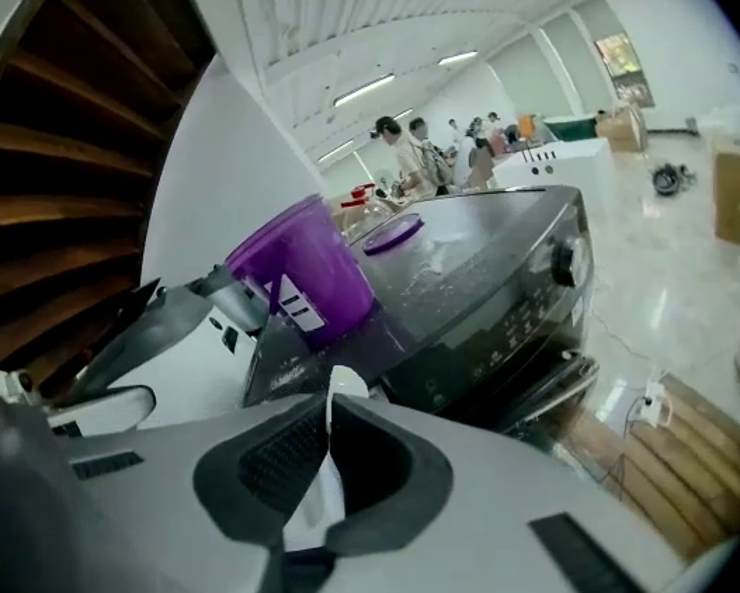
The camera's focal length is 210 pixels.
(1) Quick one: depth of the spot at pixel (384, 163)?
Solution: 565.4 centimetres
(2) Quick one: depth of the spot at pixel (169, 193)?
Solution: 97.6 centimetres
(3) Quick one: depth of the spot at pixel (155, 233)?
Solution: 101.5 centimetres
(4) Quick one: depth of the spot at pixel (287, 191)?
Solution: 134.2 centimetres
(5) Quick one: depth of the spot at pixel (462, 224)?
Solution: 34.6 centimetres
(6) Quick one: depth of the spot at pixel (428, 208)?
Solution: 53.9 centimetres
